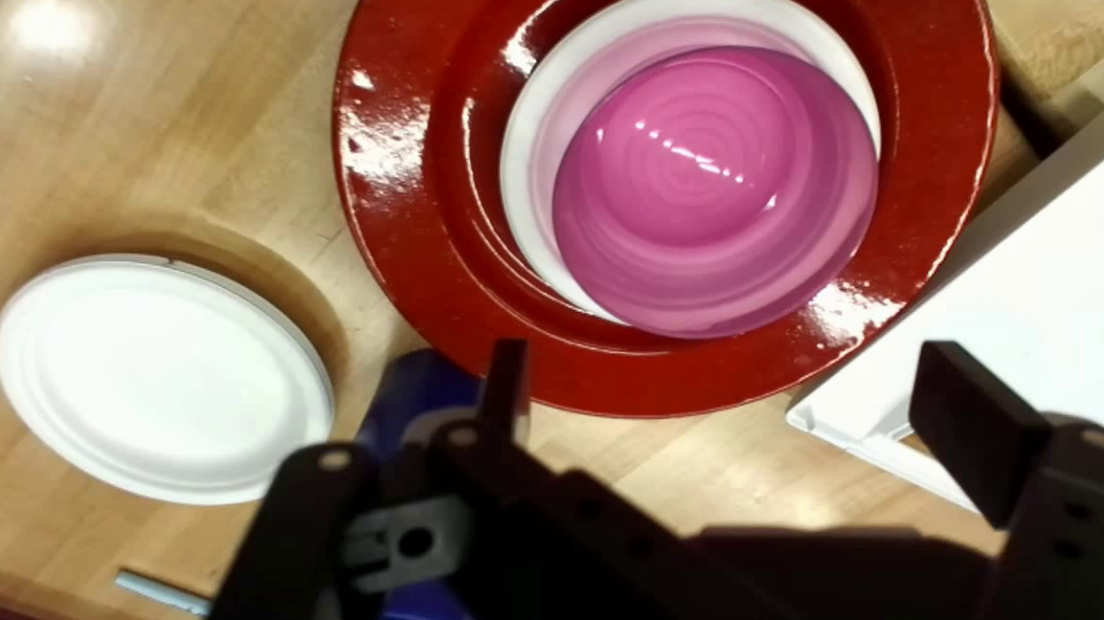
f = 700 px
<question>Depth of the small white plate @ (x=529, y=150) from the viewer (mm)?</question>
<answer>around 275 millimetres</answer>
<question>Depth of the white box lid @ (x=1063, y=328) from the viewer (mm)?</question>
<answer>around 343 millimetres</answer>
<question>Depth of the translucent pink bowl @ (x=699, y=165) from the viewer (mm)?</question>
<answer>around 296 millimetres</answer>
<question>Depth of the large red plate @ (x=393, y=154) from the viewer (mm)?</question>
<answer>around 277 millimetres</answer>
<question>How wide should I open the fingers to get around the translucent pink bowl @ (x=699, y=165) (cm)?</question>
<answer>around 11.8 centimetres</answer>
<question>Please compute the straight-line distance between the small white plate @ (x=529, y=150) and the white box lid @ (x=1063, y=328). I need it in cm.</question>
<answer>around 27.3 centimetres</answer>
